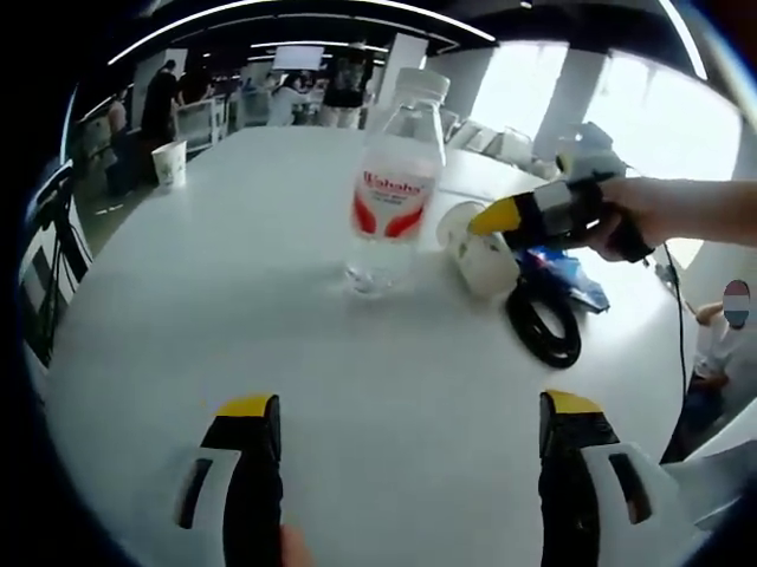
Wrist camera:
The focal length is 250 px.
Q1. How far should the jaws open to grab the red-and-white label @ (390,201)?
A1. 46 mm

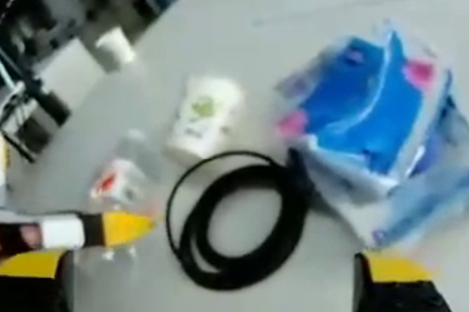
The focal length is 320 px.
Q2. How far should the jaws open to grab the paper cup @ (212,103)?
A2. 51 mm

